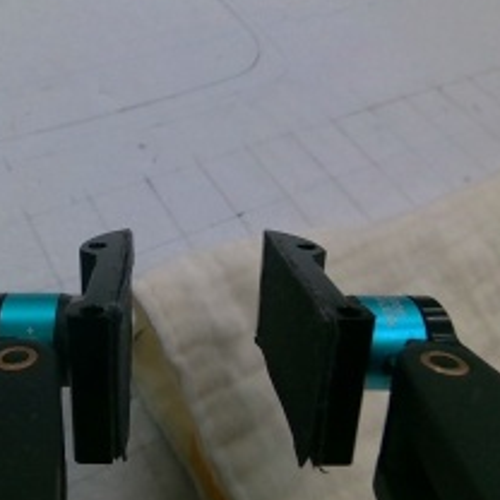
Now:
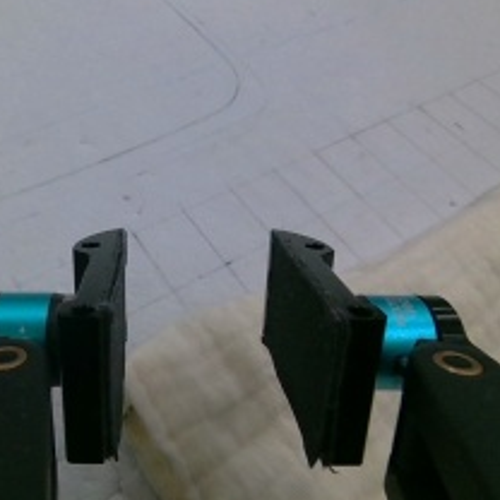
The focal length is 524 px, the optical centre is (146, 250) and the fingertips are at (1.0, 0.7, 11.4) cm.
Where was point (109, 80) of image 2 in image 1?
[131, 38]
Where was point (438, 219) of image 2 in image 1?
[451, 190]
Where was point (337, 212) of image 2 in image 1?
[351, 177]
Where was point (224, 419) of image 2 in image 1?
[231, 346]
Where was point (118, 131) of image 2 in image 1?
[138, 85]
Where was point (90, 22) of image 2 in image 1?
out of view
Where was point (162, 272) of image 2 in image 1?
[174, 219]
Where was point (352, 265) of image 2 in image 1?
[363, 224]
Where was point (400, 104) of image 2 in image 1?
[419, 84]
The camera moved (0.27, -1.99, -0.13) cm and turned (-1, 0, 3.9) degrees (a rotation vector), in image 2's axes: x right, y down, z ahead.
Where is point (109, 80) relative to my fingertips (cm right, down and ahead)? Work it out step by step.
Same point in image 1: (131, 38)
Lens distortion: small
With the camera's turn undone = (131, 38) rotated by (1, 0, -3.9) degrees = (116, 29)
Disparity in y = 29 - 80 = -51 px
Pixels from centre = 29 - 250 = -221 px
Depth = (focal length · move down - pixels from centre · move ahead) / disparity = (524 · (-1.99) - (-221) · (-0.13)) / (-51) = (-1042.76 - 28.73) / (-51) = -1071.49 / (-51) = 21.0 cm
Right of the camera = (x - centre x) · depth / focal length = (109 - 146) · 21.0 / 524 = -1.5 cm
Down from the camera = (y - centre y) · depth / focal length = (80 - 250) · 21.0 / 524 = -6.8 cm
Offset = (right, down, depth) - fingertips = (-1.5, -6.8, 21.0) - (1.0, 0.7, 11.4) = (-2.5, -7.5, 9.6) cm
Between the fingers? no
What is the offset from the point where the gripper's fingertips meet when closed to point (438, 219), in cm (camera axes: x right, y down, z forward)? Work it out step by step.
Same point in image 1: (451, 190)
Lens distortion: small
With the camera's turn undone = (451, 190) rotated by (1, 0, -3.9) degrees = (447, 160)
Disparity in y = 160 - 219 = -59 px
Pixels from centre = 160 - 250 = -90 px
Depth = (focal length · move down - pixels from centre · move ahead) / disparity = (524 · (-1.99) - (-90) · (-0.13)) / (-59) = (-1042.76 - 11.7) / (-59) = -1054.46 / (-59) = 17.9 cm
Right of the camera = (x - centre x) · depth / focal length = (438 - 146) · 17.9 / 524 = 10.0 cm
Down from the camera = (y - centre y) · depth / focal length = (219 - 250) · 17.9 / 524 = -1.1 cm
Offset = (right, down, depth) - fingertips = (10.0, -1.1, 17.9) - (1.0, 0.7, 11.4) = (9.0, -1.8, 6.5) cm
Between the fingers? no
